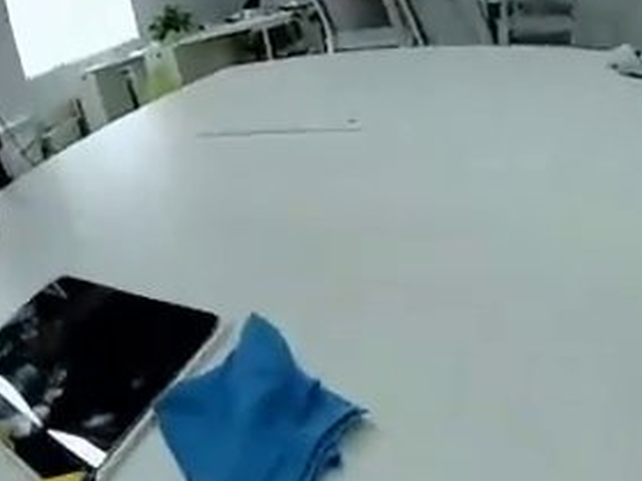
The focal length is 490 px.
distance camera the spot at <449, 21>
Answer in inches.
71.5 in
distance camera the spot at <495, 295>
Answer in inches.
11.2 in
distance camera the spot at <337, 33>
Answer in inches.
87.8 in
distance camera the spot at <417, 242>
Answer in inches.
14.0 in
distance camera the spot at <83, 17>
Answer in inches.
177.4 in
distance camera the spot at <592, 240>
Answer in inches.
12.3 in
